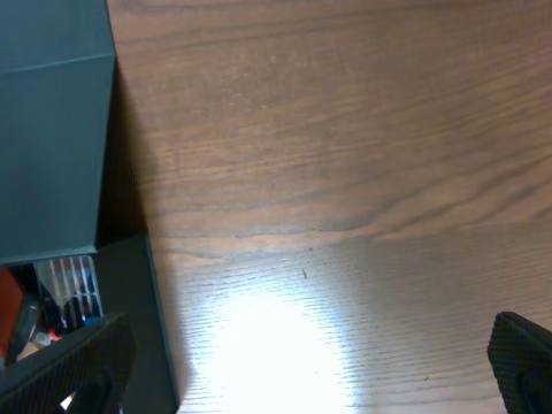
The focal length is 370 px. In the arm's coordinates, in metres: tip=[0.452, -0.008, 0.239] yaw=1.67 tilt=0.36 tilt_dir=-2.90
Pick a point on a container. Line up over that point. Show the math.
Container: at (24, 127)
Where the gripper would land: (324, 223)
Error right in the image ≈ -0.258 m
Error up in the image ≈ 0.084 m
Image right, in the arm's axes = (cos(yaw), sin(yaw)) = (cos(1.67), sin(1.67)) = (-0.099, 0.995)
Image up, in the arm's axes = (-sin(yaw), cos(yaw)) = (-0.995, -0.099)
Move = error right · image right + error up · image up = -0.258 · (-0.099, 0.995) + 0.084 · (-0.995, -0.099) = (-0.058, -0.265) m
Goal = tip + move = (0.452, -0.008) + (-0.058, -0.265) = (0.394, -0.273) m
Distance to move = √((-0.058)² + (-0.265)²) = 0.271 m
Lined up before moving (within 0.02 m)? 0.271 ≥ 0.02, so no
